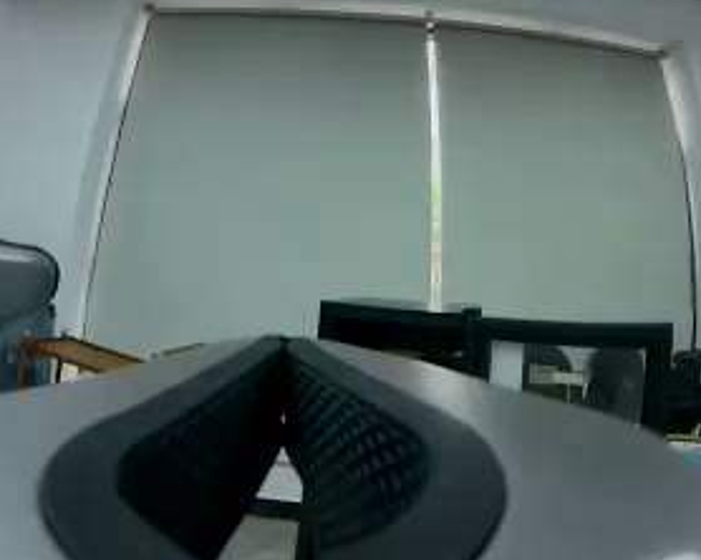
Depth of the spot at x=306, y=165 from the viewer?
A: 1.9 metres
B: 1.0 metres
C: 3.3 metres
-> A
camera to the spot at x=513, y=132 distance pls
A: 2.8 metres
B: 1.4 metres
C: 2.0 metres
D: 3.9 metres
-> C
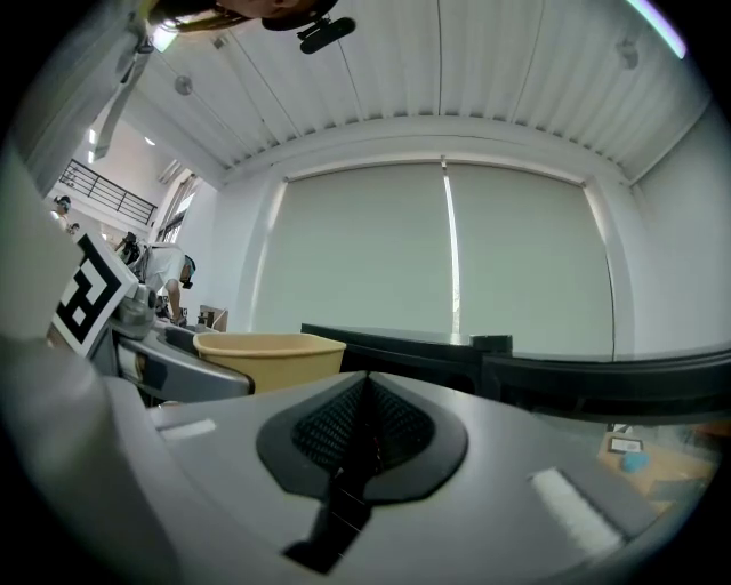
Depth of the spot at x=286, y=150 from the viewer?
A: 1.5 metres
B: 0.7 metres
-> A
camera to the spot at x=521, y=313 distance pls
A: 1.0 metres
B: 0.7 metres
C: 0.3 metres
D: 0.5 metres
-> A
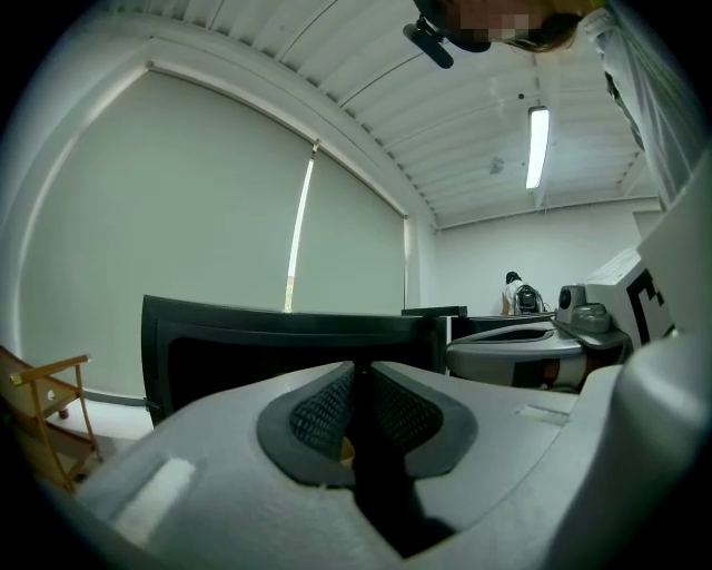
Depth of the spot at x=226, y=290 from the viewer?
A: 0.8 metres
B: 0.5 metres
-> A
camera to the spot at x=279, y=282 distance pls
A: 1.1 metres
B: 4.2 metres
C: 2.1 metres
D: 8.4 metres
-> A
